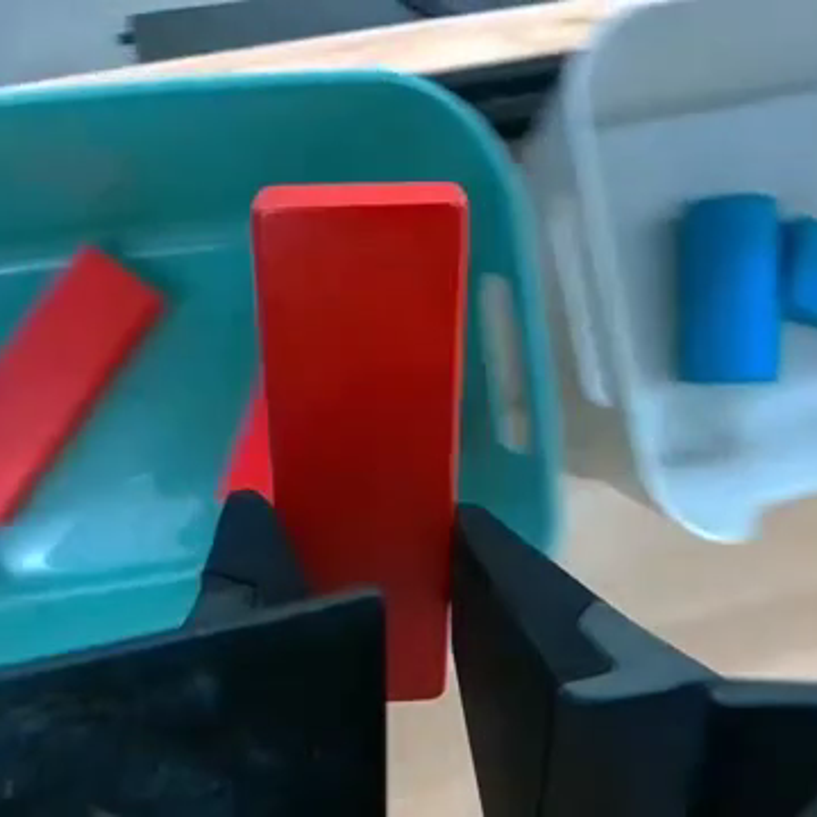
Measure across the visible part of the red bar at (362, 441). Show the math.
Real size ≈ 2.4 cm
Edge pixels: (271, 441), (457, 441)
Size in the image = 457 − 271 = 186 px
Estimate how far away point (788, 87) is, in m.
0.261
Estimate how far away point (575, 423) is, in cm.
23.8
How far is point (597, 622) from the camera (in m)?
0.072
